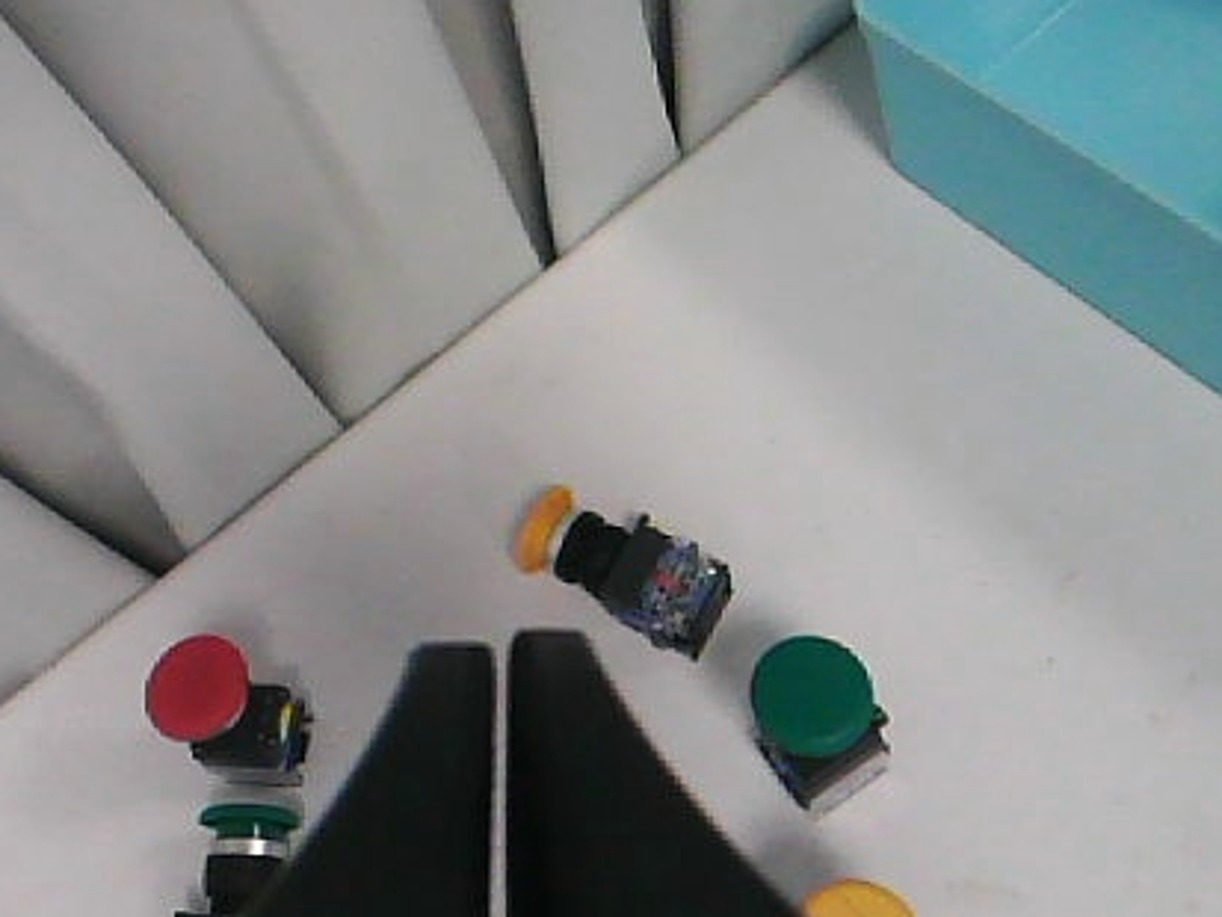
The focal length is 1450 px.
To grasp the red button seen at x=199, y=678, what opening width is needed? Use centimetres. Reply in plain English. roughly 3.7 cm
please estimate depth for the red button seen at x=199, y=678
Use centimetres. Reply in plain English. The depth is 52.0 cm.
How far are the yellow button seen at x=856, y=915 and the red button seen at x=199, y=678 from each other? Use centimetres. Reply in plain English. They're about 23.9 cm apart.
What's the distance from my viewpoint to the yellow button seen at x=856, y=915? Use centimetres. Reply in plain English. The camera is 42.4 cm from the yellow button seen at x=856, y=915.
